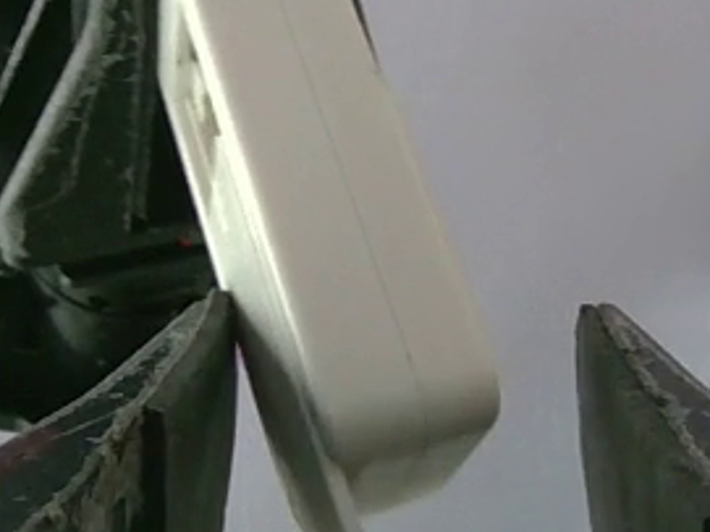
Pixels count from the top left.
* **the point at (685, 342) distance from lens (centimeters):** 70.7
* **the point at (609, 342) depth value (centimeters):** 12.6
* **the point at (677, 313) depth (from camera) (centimeters):** 70.2
* **the point at (40, 410) z distance from camera (centimeters):** 31.2
* **the point at (315, 271) depth value (centimeters):** 11.7
* **the point at (265, 216) z-depth (centimeters):** 12.0
* **range to the point at (255, 475) (centimeters):** 71.2
* **est. distance the point at (315, 271) to the point at (255, 475) (centimeters):** 61.1
